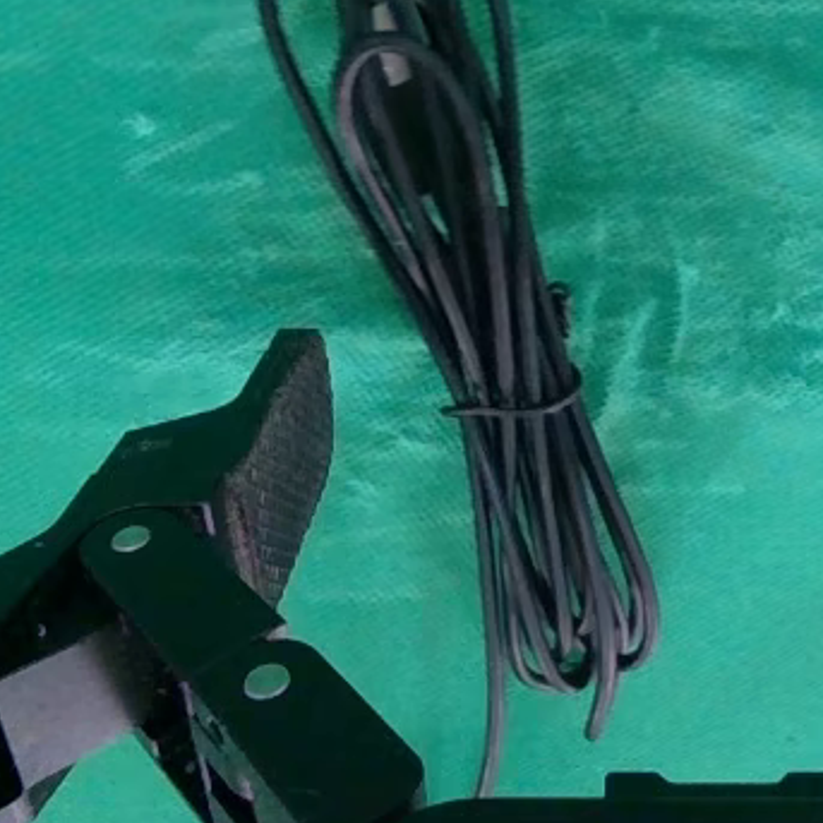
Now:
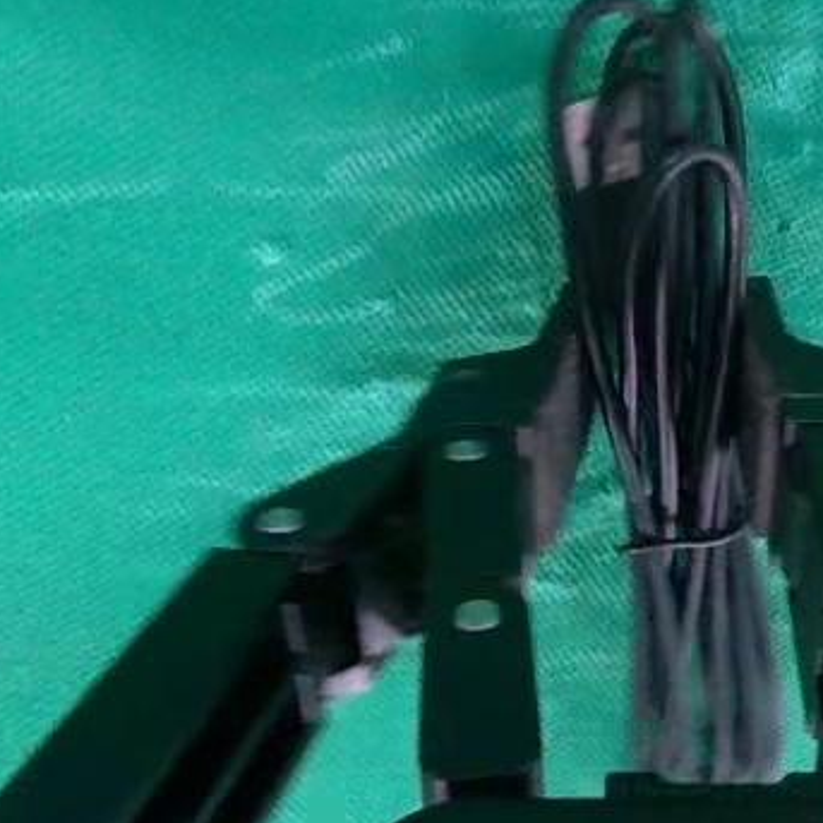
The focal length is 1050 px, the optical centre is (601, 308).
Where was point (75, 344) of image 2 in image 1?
out of view
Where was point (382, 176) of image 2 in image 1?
[250, 53]
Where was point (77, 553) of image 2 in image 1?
out of view
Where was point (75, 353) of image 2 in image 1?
out of view
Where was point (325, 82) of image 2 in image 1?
out of view
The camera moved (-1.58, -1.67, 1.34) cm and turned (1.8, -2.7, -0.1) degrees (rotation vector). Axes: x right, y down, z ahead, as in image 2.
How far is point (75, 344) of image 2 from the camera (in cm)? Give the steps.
In image 1: out of view, so can't triangulate
Depth by eye ≈ 16.5 cm
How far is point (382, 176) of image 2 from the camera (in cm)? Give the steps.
In image 1: (250, 53)
Lens distortion: small
With the camera's turn undone = (250, 53) rotated by (-1.8, 2.7, 0.1) degrees = (307, 91)
Parallax in y = 91 − 176 = -85 px
Pixels from centre = 91 − 308 = -217 px
Depth = (focal length × move down − pixels from centre × move ahead) ÷ parallax = (1050 × (-1.67) − (-217) × 1.34) ÷ (-85) = (-1753.5 − (-290.78)) ÷ (-85) = -1462.72 ÷ (-85) = 17.2 cm
